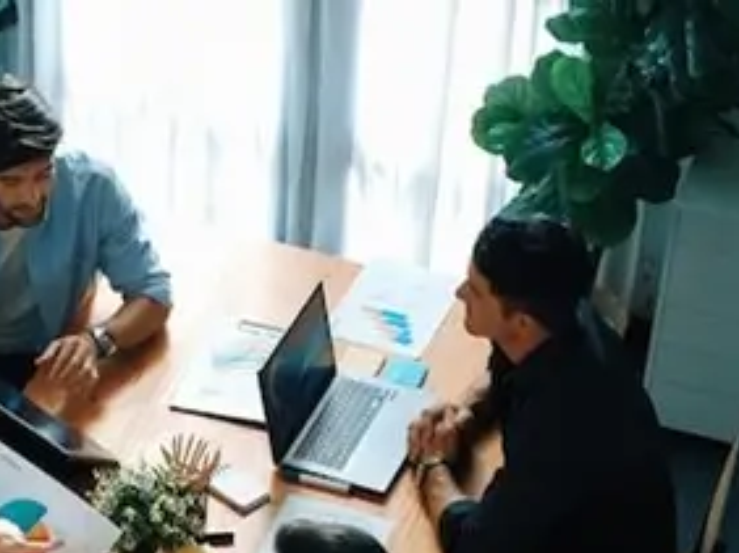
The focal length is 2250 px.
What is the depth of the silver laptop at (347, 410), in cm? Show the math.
Edge pixels: (321, 283), (383, 498)
True size across the view ~ 35.2 cm
Size in the image = sqrt((383 - 321)**2 + (498 - 283)**2) = 224 px
Distance = focal length * true size / size in the image = 2250 * 35.2 / 224 = 353.6 cm
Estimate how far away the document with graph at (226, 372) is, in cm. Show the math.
Edge pixels: (241, 318), (220, 419)
True size across the view ~ 16.9 cm
Size in the image = sqrt((241 - 220)**2 + (419 - 318)**2) = 103 px
Distance = focal length * true size / size in the image = 2250 * 16.9 / 103 = 369.2 cm
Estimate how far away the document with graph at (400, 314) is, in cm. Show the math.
Edge pixels: (344, 294), (443, 321)
True size across the view ~ 17.7 cm
Size in the image = sqrt((443 - 344)**2 + (321 - 294)**2) = 103 px
Distance = focal length * true size / size in the image = 2250 * 17.7 / 103 = 386.7 cm
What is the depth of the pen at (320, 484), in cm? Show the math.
Edge pixels: (297, 477), (349, 489)
True size across the view ~ 8.2 cm
Size in the image = sqrt((349 - 297)**2 + (489 - 477)**2) = 53 px
Distance = focal length * true size / size in the image = 2250 * 8.2 / 53 = 348.1 cm
